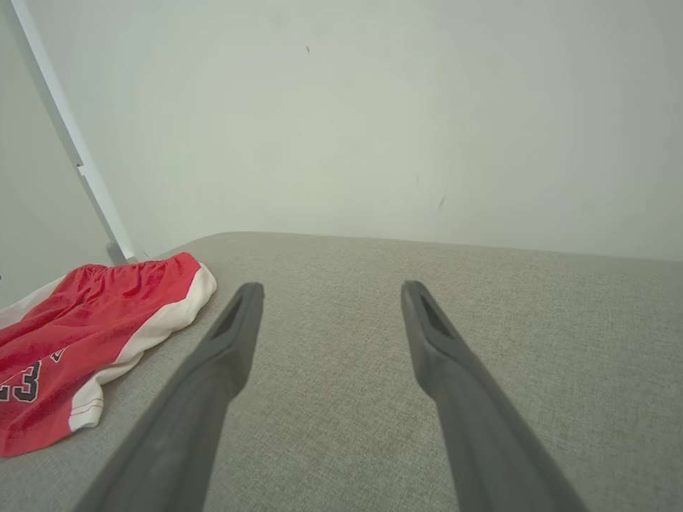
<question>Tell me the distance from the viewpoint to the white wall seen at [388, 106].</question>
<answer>19.2in</answer>
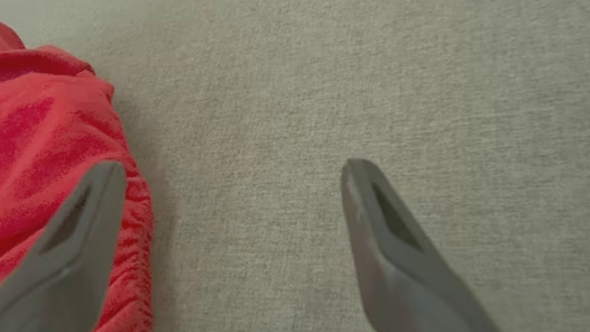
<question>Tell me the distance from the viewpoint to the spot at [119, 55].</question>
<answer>11.6in</answer>
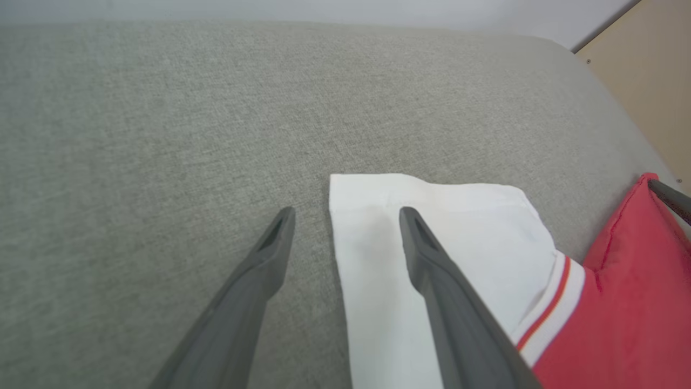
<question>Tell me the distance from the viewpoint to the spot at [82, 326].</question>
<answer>2.7in</answer>
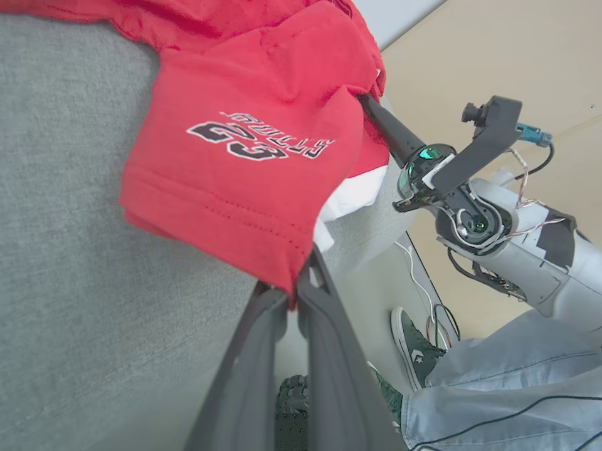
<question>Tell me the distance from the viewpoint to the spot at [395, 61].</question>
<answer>43.1in</answer>
